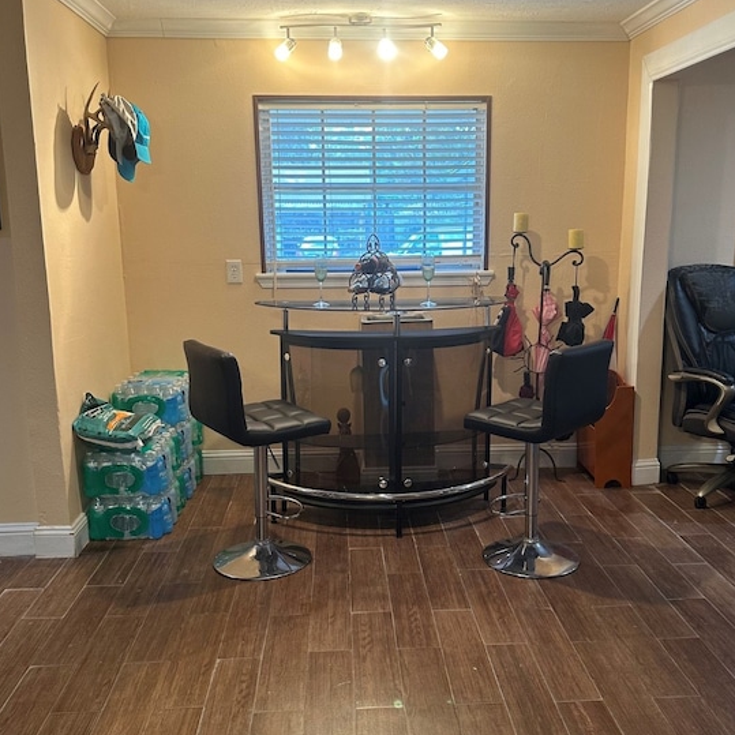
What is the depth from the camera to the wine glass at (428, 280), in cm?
390.4
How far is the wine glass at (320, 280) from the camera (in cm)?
385.1
